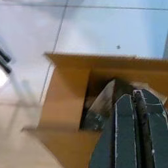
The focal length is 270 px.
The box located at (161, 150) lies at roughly 6.9 centimetres from the camera.
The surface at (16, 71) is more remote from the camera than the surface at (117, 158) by 95.5 centimetres.
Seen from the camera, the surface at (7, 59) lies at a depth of 96.8 centimetres.
